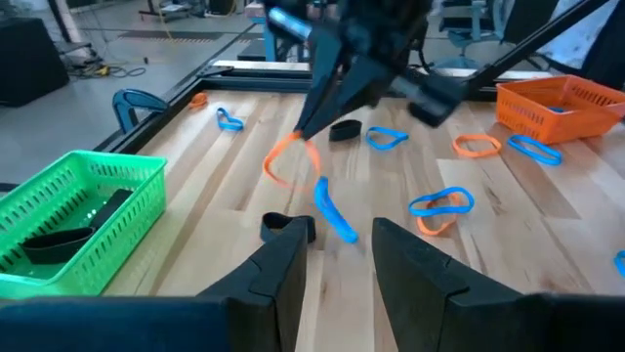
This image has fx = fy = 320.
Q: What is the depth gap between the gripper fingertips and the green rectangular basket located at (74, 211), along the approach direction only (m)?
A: about 0.199 m
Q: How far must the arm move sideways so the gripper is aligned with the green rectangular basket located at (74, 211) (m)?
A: left 0.262 m
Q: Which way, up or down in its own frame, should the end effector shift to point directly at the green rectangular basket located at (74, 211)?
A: down
